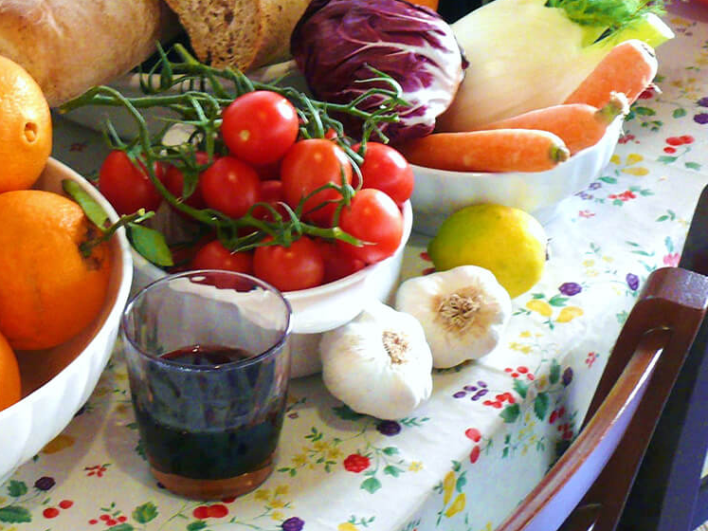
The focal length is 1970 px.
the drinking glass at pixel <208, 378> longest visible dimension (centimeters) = 10.9
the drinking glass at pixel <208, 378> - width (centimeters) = 7.6
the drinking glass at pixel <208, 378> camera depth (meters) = 0.920
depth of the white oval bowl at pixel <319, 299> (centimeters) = 98.0
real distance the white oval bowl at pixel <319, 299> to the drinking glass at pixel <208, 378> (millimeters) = 87
